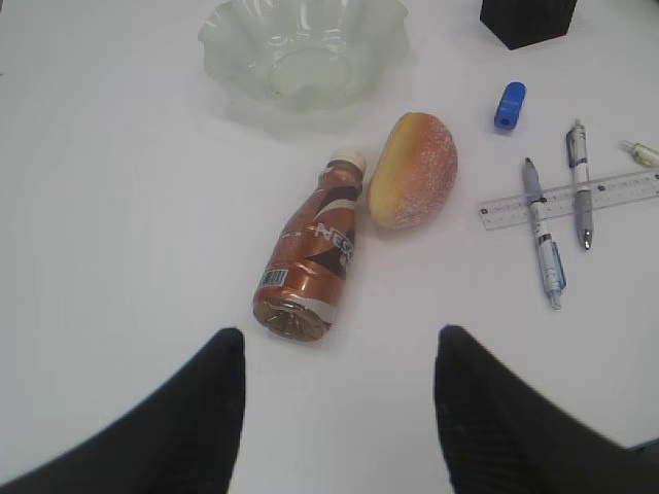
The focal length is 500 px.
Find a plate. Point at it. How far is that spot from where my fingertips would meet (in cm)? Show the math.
Where the fingertips would meet: pixel (340, 364), depth ≈ 12.0 cm
Plate: pixel (305, 45), depth ≈ 59.2 cm
Forward = object depth − fingertip depth = 59.2 − 12.0 = 47.2 cm
Right of the fingertips ≈ -3.2 cm
Down from the fingertips ≈ -24.8 cm
Total distance = √(forward² + right² + down²) = √(47.2² + (-3.2)² + (-24.8)²) = 53.4 cm
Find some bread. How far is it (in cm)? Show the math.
Pixel: (414, 172)
Opposite edges: (392, 231), (437, 119)
Apparent span = √((437 − 392)² + (231 − 119)²) = 121 px
True span ≈ 10.1 cm
Distance = focal length × true span / apparent span = 500 × 10.1 / 121 = 41.7 cm
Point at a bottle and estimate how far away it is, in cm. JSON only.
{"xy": [315, 251], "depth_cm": 35.0}
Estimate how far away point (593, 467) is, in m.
0.066
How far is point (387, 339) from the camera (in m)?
0.367
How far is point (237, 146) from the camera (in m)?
0.503
